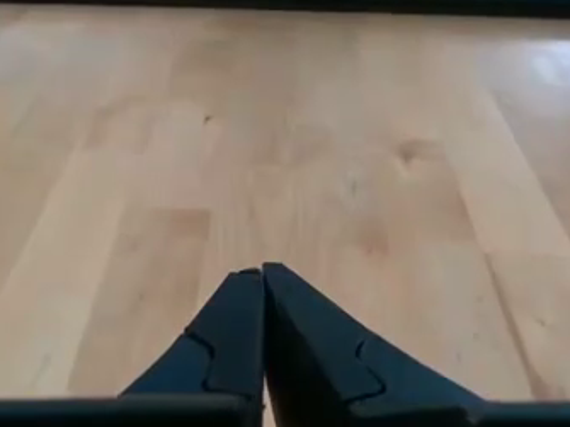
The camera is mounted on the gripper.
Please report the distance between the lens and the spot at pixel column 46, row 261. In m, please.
About 0.271 m.
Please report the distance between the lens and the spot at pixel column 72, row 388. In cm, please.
About 22.3 cm.
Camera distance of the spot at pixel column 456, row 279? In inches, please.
About 11.3 in.
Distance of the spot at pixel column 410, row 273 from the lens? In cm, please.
About 28.8 cm.
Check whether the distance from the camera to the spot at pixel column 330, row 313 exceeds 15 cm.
Nope.
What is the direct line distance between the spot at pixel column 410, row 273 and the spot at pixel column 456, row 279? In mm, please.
About 22 mm.
